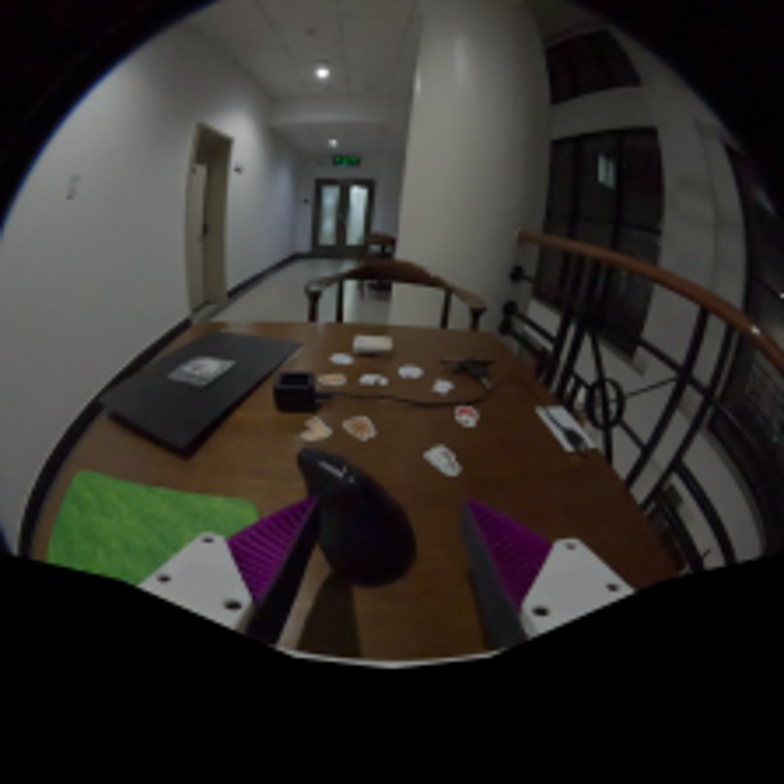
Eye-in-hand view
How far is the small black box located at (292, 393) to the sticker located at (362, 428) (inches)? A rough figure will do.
The segment joining the small black box located at (292, 393) and the sticker located at (362, 428) has a length of 4 in.
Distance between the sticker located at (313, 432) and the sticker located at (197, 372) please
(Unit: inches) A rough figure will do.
Taking depth into account, the sticker located at (313, 432) and the sticker located at (197, 372) are 9 in apart.
